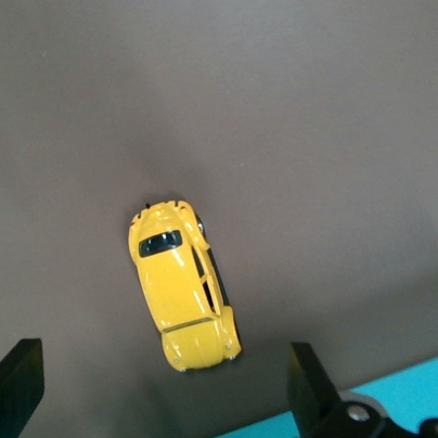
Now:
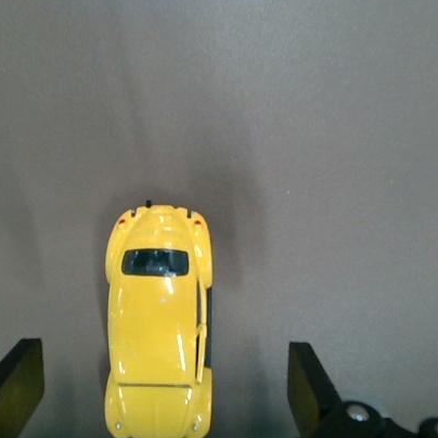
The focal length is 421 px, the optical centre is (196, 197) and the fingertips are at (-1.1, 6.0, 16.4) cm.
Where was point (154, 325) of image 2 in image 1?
[174, 286]
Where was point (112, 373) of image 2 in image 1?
[158, 326]
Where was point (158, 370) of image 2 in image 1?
[187, 314]
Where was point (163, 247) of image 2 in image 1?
[162, 232]
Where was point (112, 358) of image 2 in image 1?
[154, 315]
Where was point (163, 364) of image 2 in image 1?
[188, 310]
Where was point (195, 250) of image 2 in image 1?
[186, 227]
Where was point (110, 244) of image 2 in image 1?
[129, 241]
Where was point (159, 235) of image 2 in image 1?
[158, 225]
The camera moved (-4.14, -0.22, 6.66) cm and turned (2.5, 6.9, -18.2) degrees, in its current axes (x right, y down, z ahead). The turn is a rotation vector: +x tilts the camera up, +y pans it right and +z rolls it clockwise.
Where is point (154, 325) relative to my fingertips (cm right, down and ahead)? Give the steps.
Same point in image 1: (174, 286)
Lens distortion: small
Corrected for the turn = (174, 286) rotated by (-2.5, -6.9, 18.2) degrees = (92, 287)
Shift in x = 92 - 154 = -62 px
Pixels from centre = 92 - 196 = -104 px
Depth = (focal length · move right - pixels from centre · move ahead) / shift = (421 · (-4.14) - (-104) · 6.66) / (-62) = (-1742.94 - (-692.64)) / (-62) = -1050.3 / (-62) = 16.9 cm
Right of the camera = (x - centre x) · depth / focal length = (154 - 196) · 16.9 / 421 = -1.7 cm
Down from the camera = (y - centre y) · depth / focal length = (325 - 197) · 16.9 / 421 = 5.1 cm
From the fingertips = (right, down, depth) - fingertips = (-1.7, 5.1, 16.9) - (-1.1, 6.0, 16.4) = (-0.6, -0.9, 0.5) cm
Between the fingers? maybe
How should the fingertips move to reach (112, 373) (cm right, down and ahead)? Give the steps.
Same point in image 1: (158, 326)
Lens distortion: small
Corrected for the turn = (158, 326) rotated by (-2.5, -6.9, 18.2) degrees = (63, 322)
Shift in y = 322 - 373 = -51 px
Pixels from centre = 322 - 197 = 125 px
Depth = (focal length · move down - pixels from centre · move ahead) / shift = (421 · (-0.22) - 125 · 6.66) / (-51) = (-92.62 - 832.5) / (-51) = -925.12 / (-51) = 18.1 cm
Right of the camera = (x - centre x) · depth / focal length = (112 - 196) · 18.1 / 421 = -3.6 cm
Down from the camera = (y - centre y) · depth / focal length = (373 - 197) · 18.1 / 421 = 7.6 cm
From the fingertips = (right, down, depth) - fingertips = (-3.6, 7.6, 18.1) - (-1.1, 6.0, 16.4) = (-2.5, 1.6, 1.7) cm
Between the fingers? no
